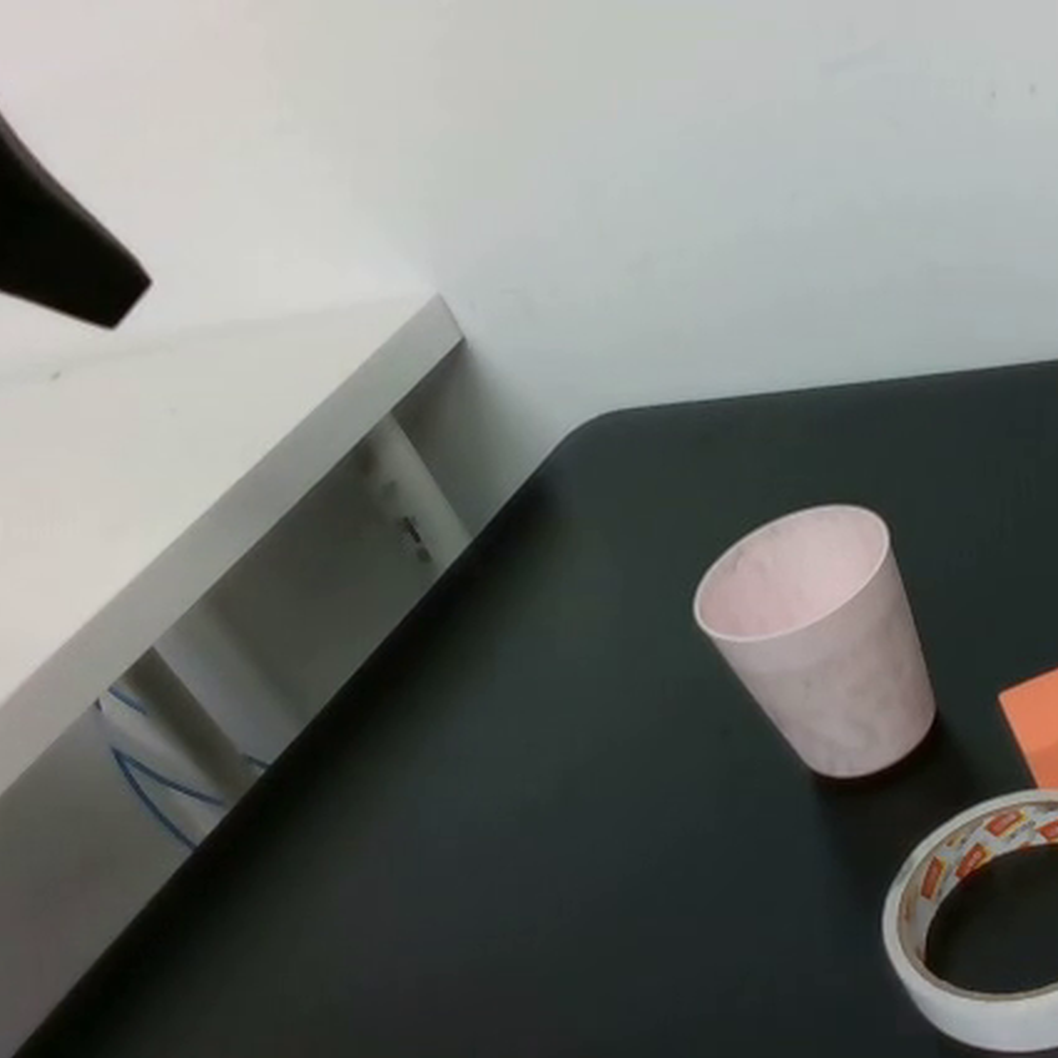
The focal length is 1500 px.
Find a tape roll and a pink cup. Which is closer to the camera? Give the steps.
Tape roll: at (1016, 1021), depth ≈ 42.1 cm
Pink cup: at (817, 591), depth ≈ 54.7 cm
Compare the depths: 42.1 < 54.7
Closer: tape roll
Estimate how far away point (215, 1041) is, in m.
0.596
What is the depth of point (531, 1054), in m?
0.513
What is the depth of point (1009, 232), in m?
0.758
